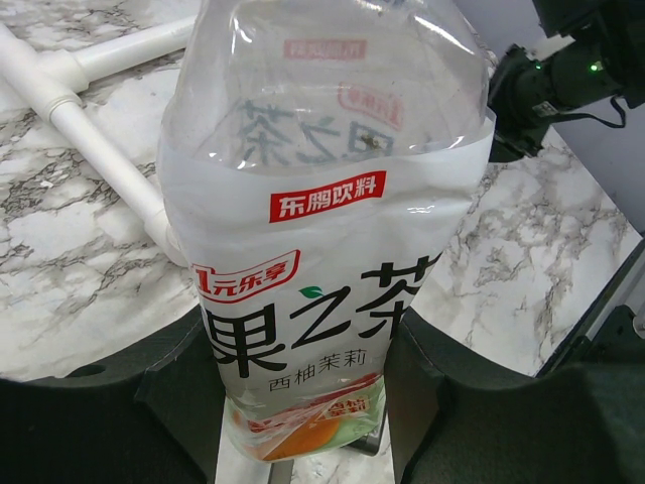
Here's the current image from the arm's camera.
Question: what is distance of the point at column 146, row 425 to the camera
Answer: about 72 millimeters

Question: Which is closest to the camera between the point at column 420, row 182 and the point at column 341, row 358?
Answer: the point at column 420, row 182

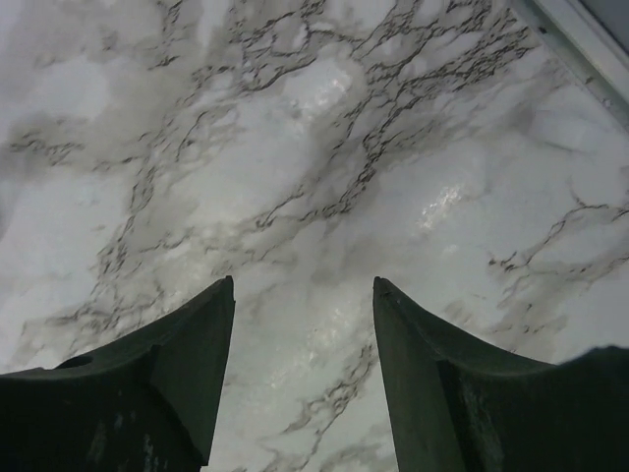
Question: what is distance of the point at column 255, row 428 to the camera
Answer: about 245 millimeters

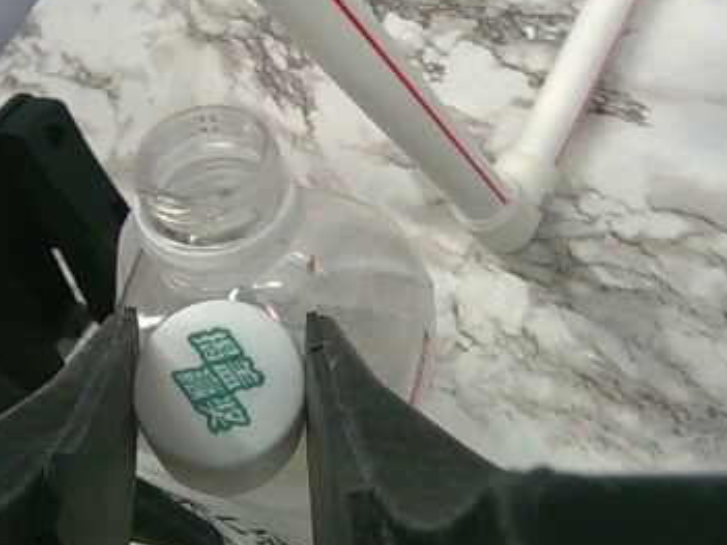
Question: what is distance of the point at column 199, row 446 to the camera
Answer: about 121 millimeters

